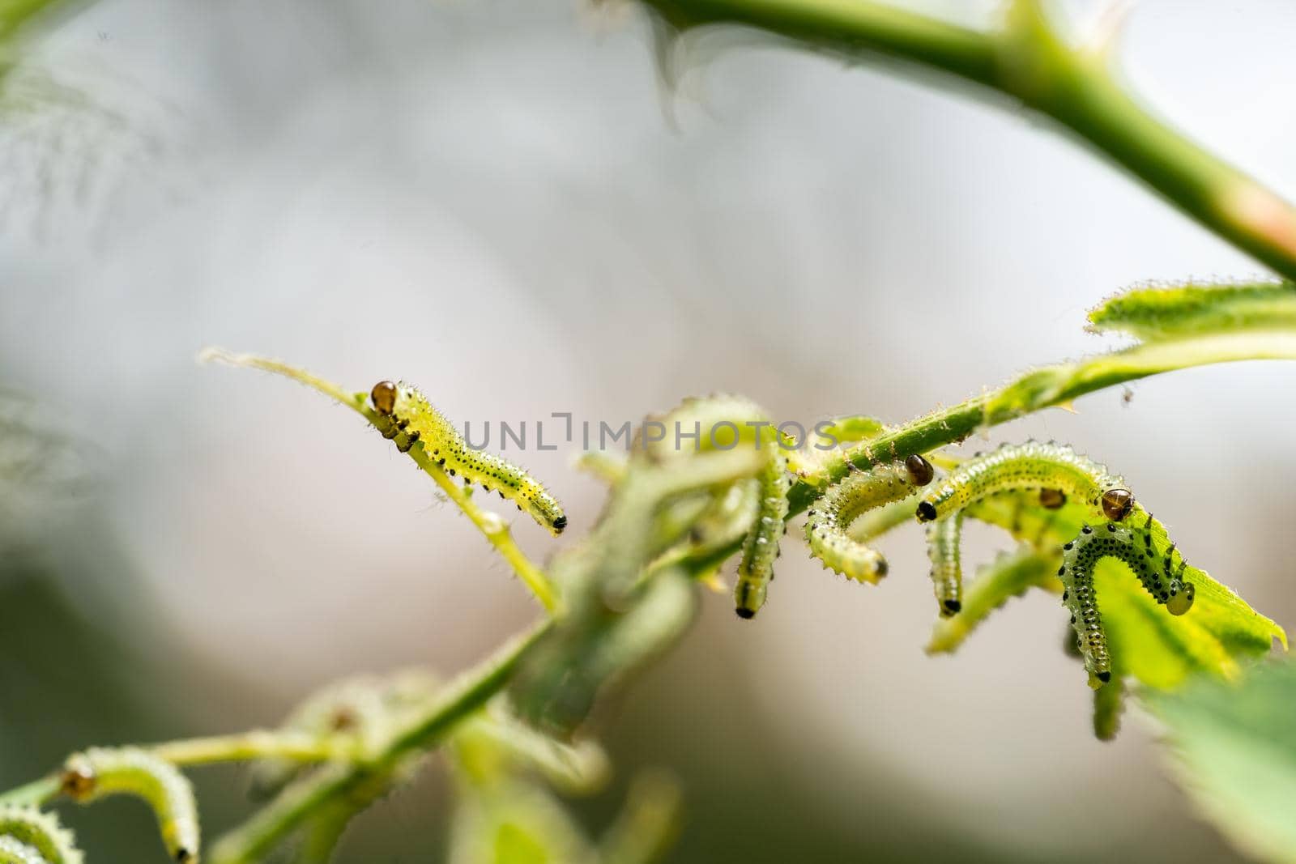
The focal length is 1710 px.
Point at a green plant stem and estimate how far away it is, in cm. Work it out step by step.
Location: (424, 461)
Edges: (211, 347), (556, 593)
Size in pixels = √((556 − 211)² + (593 − 347)²) = 424 px
Actual size ≈ 3.1 cm
Depth = focal length × actual size / size in pixels = 1710 × 3.1 / 424 = 12.5 cm
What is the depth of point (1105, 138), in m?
0.117
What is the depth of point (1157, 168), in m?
0.115
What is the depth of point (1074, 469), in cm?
12.3
